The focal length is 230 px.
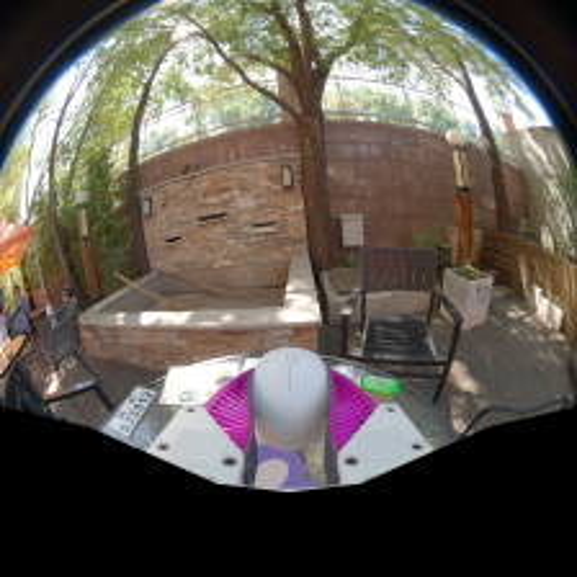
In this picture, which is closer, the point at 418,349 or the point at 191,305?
the point at 418,349

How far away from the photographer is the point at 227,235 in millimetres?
3103

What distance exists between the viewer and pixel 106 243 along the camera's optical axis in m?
2.551

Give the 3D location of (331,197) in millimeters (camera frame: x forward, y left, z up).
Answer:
(3082, -618, 1329)

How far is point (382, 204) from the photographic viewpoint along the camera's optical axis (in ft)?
10.089

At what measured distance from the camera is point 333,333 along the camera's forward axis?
7.019 feet

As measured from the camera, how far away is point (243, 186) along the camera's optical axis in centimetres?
286.3

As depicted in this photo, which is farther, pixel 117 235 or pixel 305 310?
pixel 117 235

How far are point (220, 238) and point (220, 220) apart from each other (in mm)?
264

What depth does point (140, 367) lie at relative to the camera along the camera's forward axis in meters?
1.662

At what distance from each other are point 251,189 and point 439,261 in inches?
116.94

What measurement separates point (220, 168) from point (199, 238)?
1075mm

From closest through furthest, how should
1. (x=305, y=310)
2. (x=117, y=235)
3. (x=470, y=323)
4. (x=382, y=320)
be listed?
1. (x=382, y=320)
2. (x=305, y=310)
3. (x=470, y=323)
4. (x=117, y=235)

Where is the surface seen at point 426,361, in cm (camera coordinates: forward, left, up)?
(87.8, -64.9, -35.0)

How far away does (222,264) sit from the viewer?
10.610 feet

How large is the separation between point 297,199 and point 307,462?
2.999 m

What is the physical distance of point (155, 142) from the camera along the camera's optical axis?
9.233 feet

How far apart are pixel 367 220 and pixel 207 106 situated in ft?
10.738

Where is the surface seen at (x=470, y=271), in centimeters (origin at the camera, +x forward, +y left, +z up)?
(177.3, -189.6, 16.7)

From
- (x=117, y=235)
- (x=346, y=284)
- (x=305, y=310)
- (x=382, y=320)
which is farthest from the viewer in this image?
(x=117, y=235)

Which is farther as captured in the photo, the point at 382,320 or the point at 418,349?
the point at 382,320

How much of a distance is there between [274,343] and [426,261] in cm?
110.5

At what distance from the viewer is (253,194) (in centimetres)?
289.4
